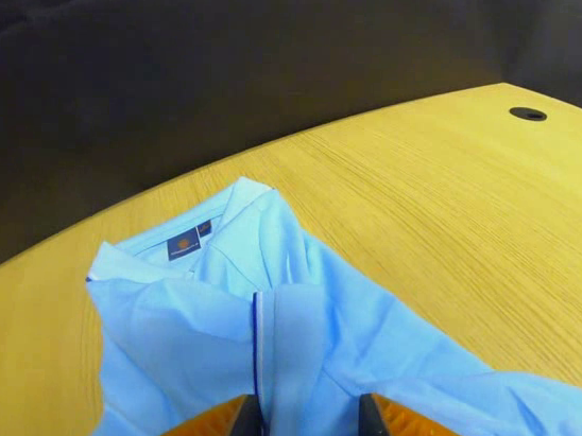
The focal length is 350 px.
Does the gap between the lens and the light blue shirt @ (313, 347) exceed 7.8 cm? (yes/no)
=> yes
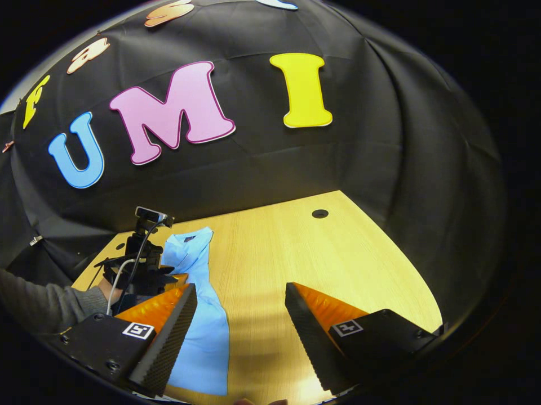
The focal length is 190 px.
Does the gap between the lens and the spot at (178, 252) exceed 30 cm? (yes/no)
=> yes
